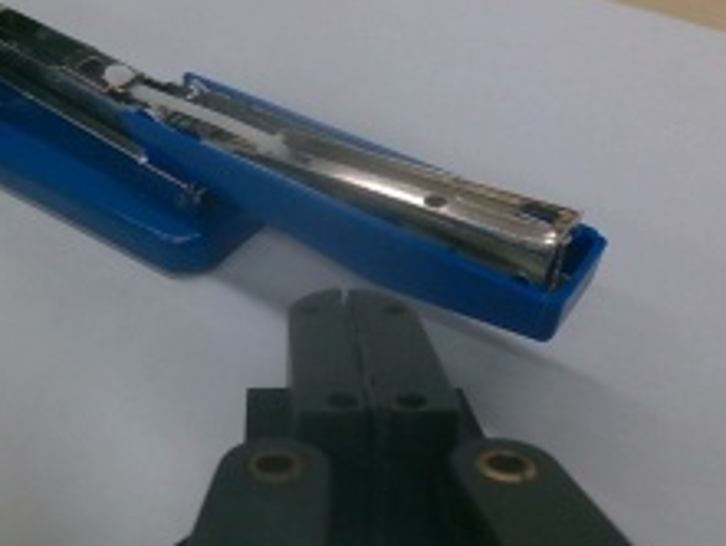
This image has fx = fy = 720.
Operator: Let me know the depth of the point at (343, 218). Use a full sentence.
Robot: Seen from the camera, the point at (343, 218) lies at a depth of 150 mm.
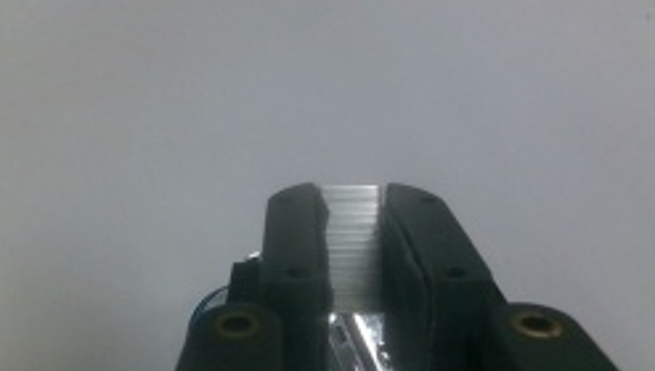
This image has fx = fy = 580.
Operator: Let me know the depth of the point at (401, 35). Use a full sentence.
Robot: Seen from the camera, the point at (401, 35) lies at a depth of 237 mm.
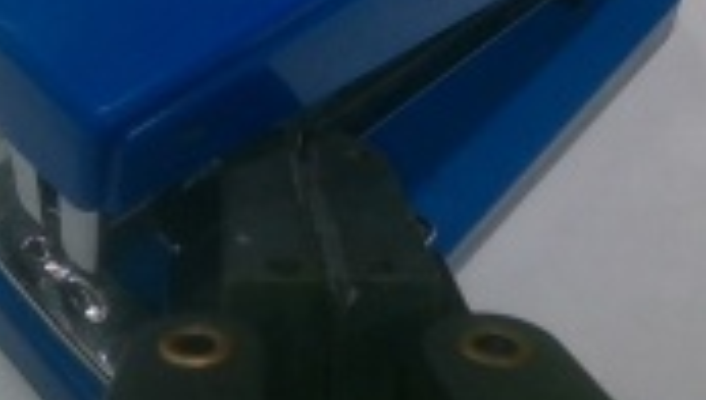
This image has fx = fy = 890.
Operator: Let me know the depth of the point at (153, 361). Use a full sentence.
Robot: Seen from the camera, the point at (153, 361) lies at a depth of 67 mm.
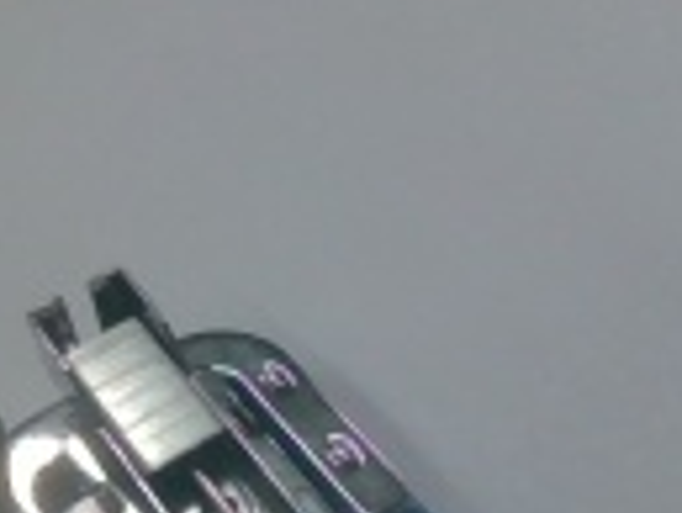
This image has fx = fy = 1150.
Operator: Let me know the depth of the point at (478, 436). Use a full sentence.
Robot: Seen from the camera, the point at (478, 436) lies at a depth of 188 mm.
